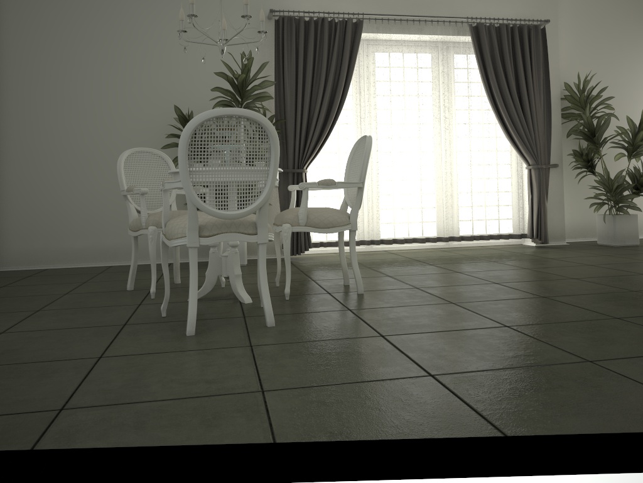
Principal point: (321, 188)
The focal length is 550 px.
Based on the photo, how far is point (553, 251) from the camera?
5.96 m

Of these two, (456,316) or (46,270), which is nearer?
(456,316)

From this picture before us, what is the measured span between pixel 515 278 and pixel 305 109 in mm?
2830

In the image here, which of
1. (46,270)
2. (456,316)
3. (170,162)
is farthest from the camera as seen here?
(46,270)

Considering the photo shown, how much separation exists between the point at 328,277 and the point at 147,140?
8.66ft

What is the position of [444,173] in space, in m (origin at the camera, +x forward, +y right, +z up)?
(6.36, 1.41, 0.17)

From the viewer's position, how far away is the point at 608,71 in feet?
23.7

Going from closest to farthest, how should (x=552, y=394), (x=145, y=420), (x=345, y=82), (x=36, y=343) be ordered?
(x=145, y=420) → (x=552, y=394) → (x=36, y=343) → (x=345, y=82)

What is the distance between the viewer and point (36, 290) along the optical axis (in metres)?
4.14

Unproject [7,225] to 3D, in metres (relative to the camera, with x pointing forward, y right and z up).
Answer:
(5.57, -3.16, -0.37)

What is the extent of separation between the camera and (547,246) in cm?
655

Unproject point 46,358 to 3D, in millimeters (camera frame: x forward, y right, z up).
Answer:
(2284, -1134, -696)

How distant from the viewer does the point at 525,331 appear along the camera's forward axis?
2.50 meters

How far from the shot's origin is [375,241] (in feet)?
20.4

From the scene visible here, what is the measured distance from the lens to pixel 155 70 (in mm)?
5874

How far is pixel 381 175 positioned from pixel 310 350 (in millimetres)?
4156

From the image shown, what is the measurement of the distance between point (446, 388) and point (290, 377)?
1.76ft

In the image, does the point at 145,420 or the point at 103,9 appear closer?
the point at 145,420

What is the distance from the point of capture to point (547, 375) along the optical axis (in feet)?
6.22

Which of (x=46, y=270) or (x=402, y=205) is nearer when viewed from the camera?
(x=46, y=270)

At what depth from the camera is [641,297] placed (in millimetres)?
3245

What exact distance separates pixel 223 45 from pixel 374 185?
3.03 metres

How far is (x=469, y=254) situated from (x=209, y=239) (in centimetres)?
386
